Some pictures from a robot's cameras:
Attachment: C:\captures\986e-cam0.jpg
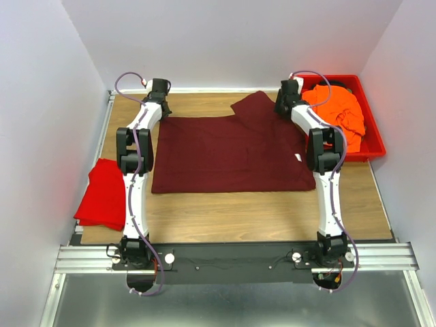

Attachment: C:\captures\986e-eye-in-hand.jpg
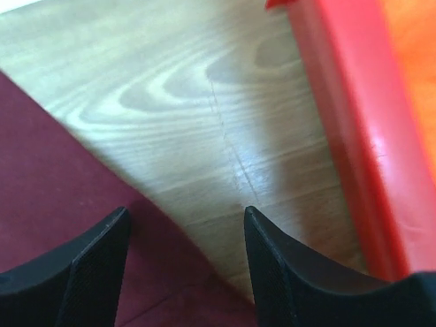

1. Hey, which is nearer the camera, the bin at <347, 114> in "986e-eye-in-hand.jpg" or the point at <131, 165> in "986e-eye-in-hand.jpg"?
bin at <347, 114> in "986e-eye-in-hand.jpg"
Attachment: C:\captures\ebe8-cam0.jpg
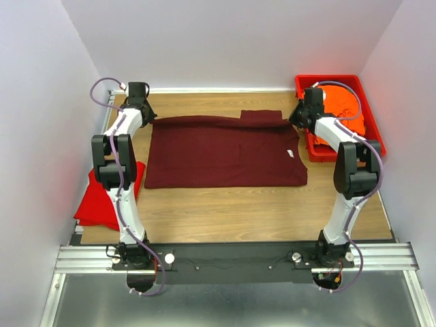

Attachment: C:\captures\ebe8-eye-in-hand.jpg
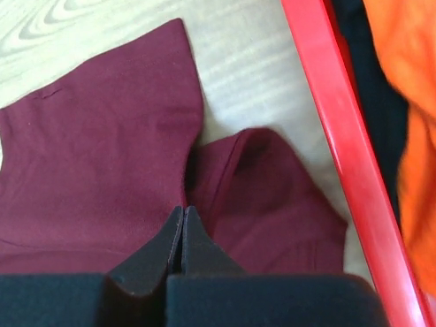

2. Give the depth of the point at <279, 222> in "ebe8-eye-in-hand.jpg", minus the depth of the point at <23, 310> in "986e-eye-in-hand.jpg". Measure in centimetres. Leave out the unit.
15.6
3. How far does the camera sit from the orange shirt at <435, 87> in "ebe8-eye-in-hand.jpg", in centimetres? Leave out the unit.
14.5
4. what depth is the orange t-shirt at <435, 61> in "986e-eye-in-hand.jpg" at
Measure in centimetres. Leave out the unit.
11.6
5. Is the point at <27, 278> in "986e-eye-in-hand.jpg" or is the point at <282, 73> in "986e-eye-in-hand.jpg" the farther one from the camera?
point at <282, 73> in "986e-eye-in-hand.jpg"
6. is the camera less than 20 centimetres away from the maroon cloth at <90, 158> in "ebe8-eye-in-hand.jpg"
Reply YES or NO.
NO
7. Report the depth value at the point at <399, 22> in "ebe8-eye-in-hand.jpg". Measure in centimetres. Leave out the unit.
15.4
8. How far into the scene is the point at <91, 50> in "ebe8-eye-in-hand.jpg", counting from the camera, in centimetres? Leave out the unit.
25.4
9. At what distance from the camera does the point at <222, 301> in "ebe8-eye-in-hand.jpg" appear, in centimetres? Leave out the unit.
3.2
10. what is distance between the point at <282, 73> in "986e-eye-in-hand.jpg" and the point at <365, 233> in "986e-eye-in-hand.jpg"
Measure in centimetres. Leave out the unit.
7.9
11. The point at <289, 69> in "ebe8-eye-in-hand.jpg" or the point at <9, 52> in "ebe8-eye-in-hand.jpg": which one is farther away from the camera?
point at <9, 52> in "ebe8-eye-in-hand.jpg"
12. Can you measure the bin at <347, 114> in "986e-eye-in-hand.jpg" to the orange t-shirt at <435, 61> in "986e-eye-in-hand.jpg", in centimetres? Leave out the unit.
5.2
